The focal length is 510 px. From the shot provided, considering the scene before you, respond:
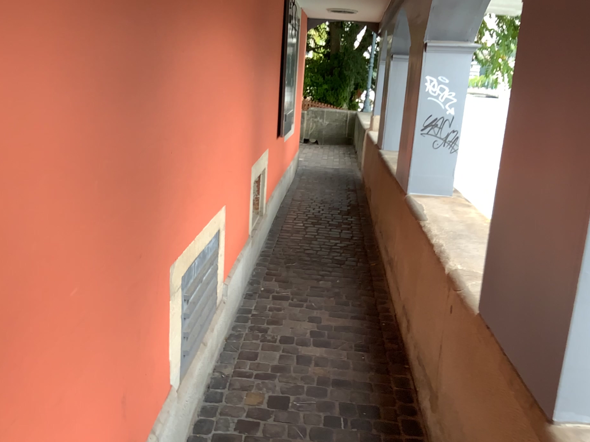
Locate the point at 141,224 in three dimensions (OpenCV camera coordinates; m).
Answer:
(-0.42, 0.01, 1.41)

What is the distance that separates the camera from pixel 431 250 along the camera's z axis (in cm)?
232

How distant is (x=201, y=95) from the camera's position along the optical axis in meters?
1.91

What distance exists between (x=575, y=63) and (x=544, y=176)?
0.25 m

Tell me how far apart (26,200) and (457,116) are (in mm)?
2813

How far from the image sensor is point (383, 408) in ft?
7.56

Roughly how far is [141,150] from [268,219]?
142 inches

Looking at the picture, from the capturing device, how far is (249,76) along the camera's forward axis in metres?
3.09

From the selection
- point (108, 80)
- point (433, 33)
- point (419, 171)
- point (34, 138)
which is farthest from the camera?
point (419, 171)

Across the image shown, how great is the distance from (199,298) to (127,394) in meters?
0.82

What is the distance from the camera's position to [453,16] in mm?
2879

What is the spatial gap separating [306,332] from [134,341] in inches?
63.6

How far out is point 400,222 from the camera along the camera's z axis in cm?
321

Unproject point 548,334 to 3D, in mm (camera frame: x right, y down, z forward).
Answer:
(556, 249, 1119)

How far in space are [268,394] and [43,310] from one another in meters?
1.59

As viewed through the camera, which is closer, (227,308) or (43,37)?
(43,37)

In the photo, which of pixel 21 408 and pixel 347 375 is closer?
pixel 21 408

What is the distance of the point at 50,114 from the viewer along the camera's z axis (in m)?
0.89

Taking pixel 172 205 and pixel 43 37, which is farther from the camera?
pixel 172 205

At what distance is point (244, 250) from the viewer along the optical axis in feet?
12.5

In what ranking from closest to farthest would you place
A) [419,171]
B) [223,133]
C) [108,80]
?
[108,80] < [223,133] < [419,171]

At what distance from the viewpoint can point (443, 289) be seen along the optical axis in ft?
6.56

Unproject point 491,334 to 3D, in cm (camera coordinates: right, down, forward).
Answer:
(55, 32, 143)
